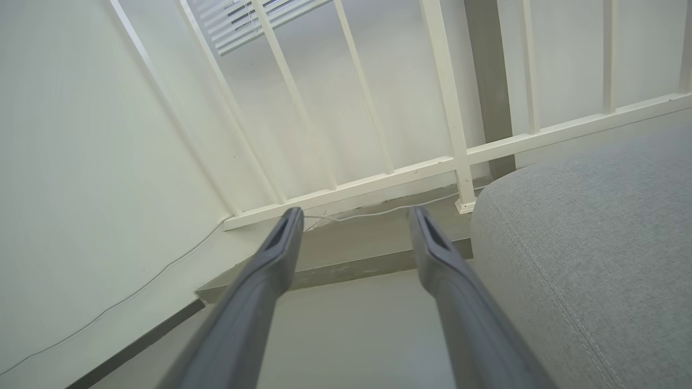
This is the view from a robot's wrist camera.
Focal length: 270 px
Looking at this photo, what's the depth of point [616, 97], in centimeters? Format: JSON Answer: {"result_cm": 63}
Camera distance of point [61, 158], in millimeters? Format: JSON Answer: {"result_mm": 691}
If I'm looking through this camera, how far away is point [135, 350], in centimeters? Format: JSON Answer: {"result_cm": 88}
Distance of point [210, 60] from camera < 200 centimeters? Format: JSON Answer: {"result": true}
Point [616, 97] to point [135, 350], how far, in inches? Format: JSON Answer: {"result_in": 64}
